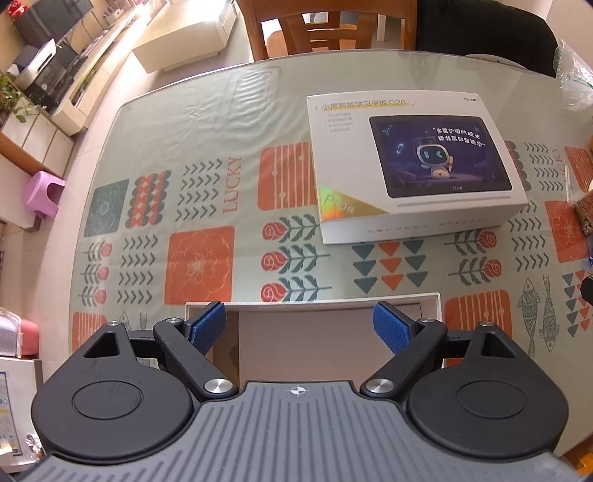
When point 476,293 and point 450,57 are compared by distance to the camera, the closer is point 476,293.
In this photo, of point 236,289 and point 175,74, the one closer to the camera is point 236,289.
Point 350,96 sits 31 centimetres from the camera.
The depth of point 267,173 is 38 centimetres.
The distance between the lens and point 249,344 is 30 centimetres.
